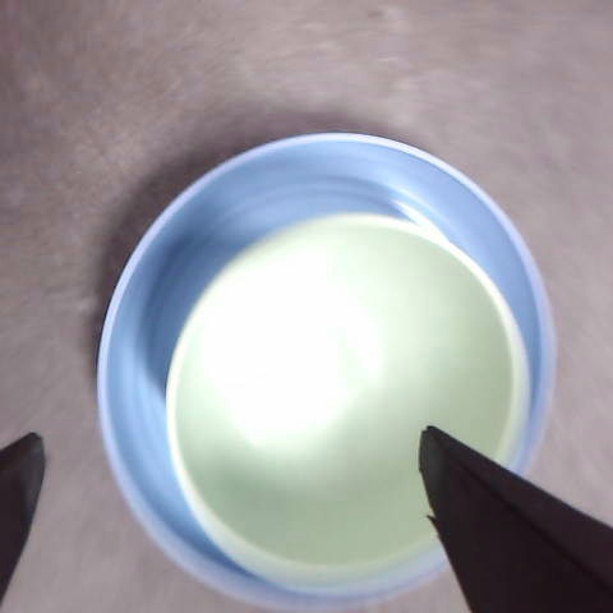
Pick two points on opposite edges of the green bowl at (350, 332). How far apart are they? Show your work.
Real size ≈ 14.0 cm
Opposite edges: (215, 540), (461, 252)
Apparent size = √((461 - 215)² + (540 - 252)²) = 379 px
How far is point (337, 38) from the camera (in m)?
0.26
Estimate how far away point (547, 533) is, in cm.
8.0
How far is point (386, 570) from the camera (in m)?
0.22
